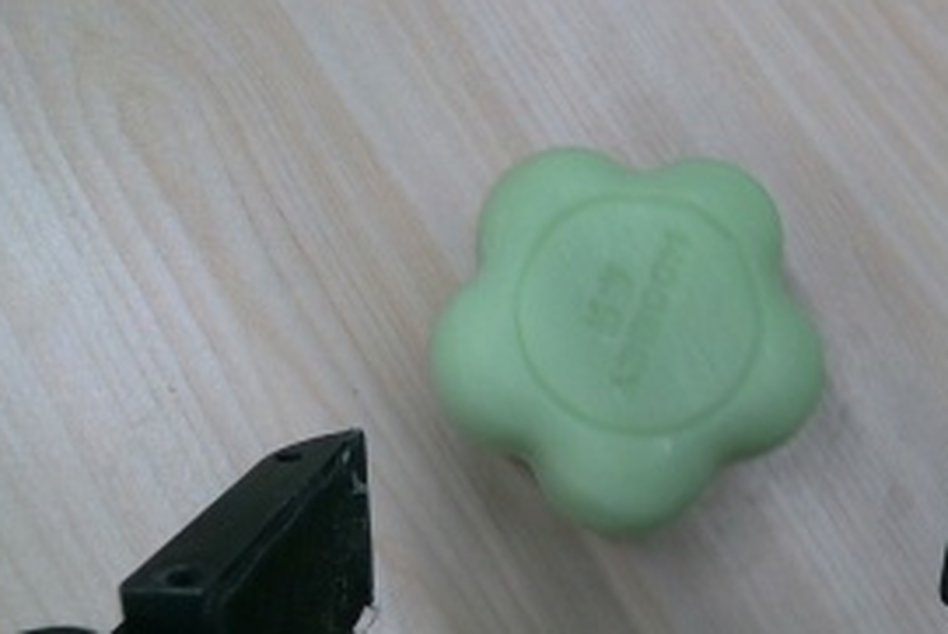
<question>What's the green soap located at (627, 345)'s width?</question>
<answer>6.3 cm.</answer>
